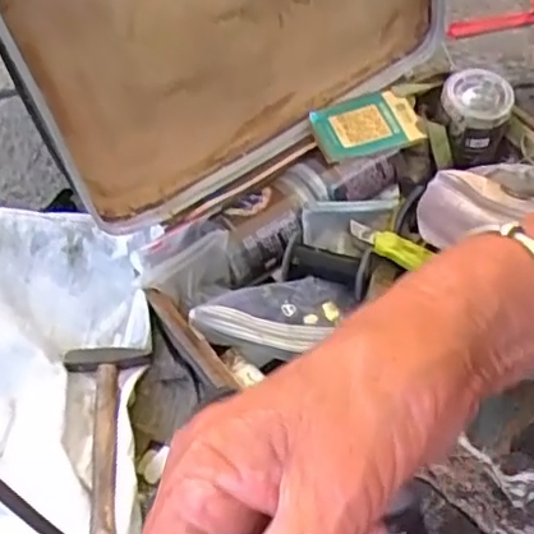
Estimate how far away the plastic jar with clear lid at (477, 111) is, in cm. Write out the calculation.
Endpoints: (474, 67), (474, 167)
Physical size ≈ 11.9 cm
Size in pixels = 167 − 67 = 100 px
Focal length ≈ 760 px
Depth = focal length × physical size ÷ size in pixels = 760 × 11.9 ÷ 100 = 90.4 cm
